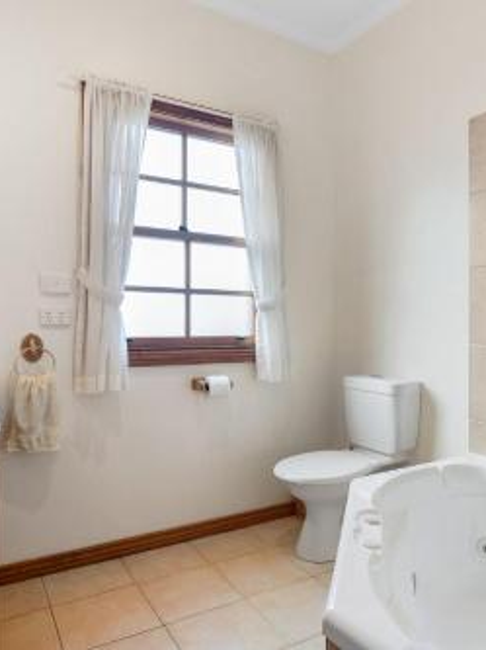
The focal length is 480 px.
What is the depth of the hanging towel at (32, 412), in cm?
193.1
